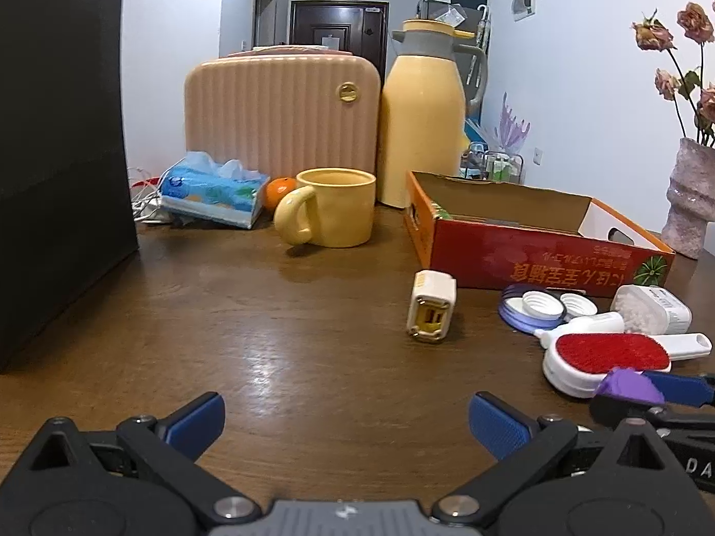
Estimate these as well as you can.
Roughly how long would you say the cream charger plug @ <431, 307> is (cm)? Maybe 5.8 centimeters.
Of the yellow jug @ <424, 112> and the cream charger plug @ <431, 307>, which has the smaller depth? It looks like the cream charger plug is nearer.
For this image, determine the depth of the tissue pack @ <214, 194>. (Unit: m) I'd estimate 0.461 meters.
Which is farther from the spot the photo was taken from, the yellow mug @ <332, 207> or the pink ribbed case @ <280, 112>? The pink ribbed case is more distant.
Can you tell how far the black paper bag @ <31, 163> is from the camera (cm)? I'd estimate 23.1 centimeters.
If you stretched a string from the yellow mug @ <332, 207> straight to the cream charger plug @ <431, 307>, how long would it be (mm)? Just about 189 millimeters.
